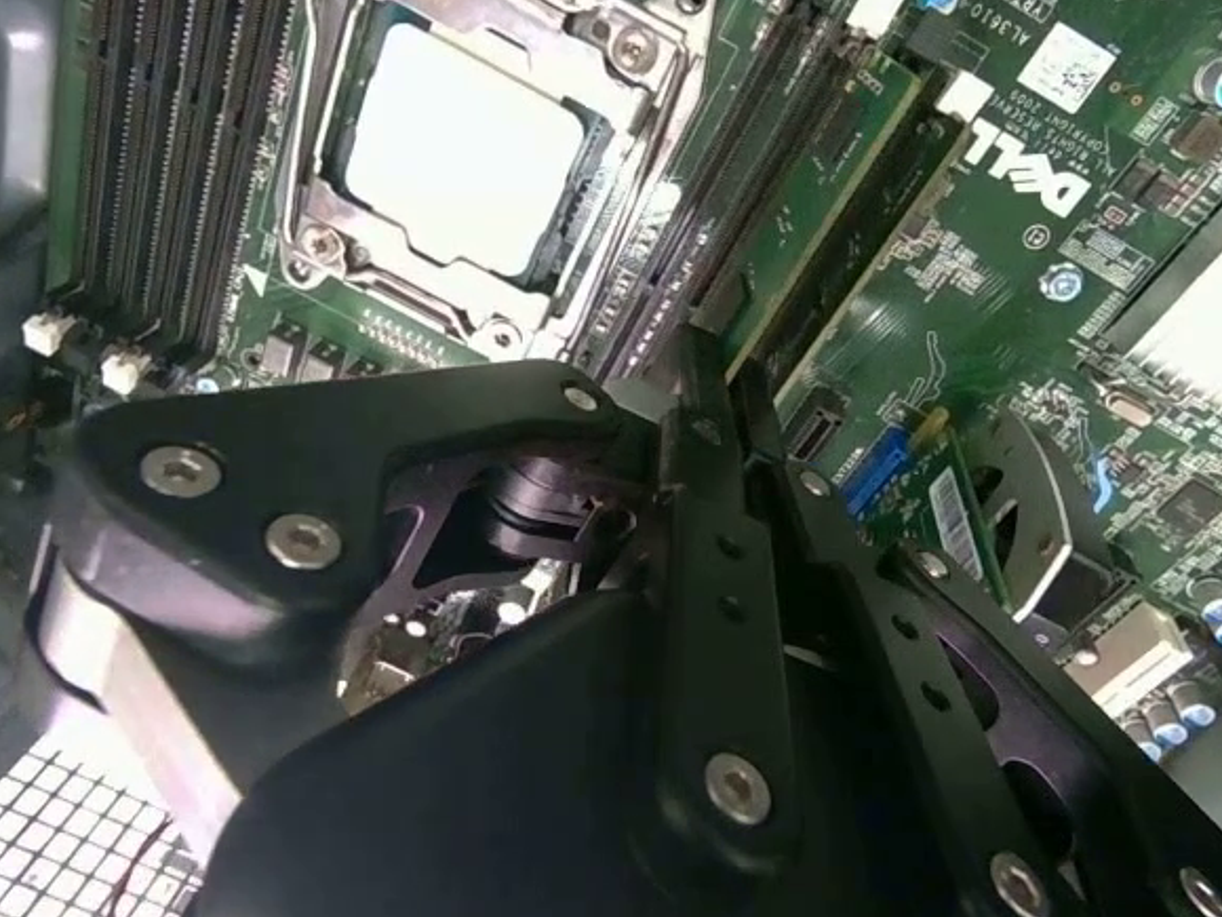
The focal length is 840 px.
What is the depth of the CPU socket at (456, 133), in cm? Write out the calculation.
Actual size ≈ 7.8 cm
Edges: (295, 97), (659, 178)
Size in pixels = √((659 − 295)² + (178 − 97)²) = 373 px
Depth = focal length × actual size ÷ size in pixels = 840 × 7.8 ÷ 373 = 17.6 cm
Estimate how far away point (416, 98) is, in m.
0.166
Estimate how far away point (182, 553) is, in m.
0.066
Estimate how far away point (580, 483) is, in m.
0.114
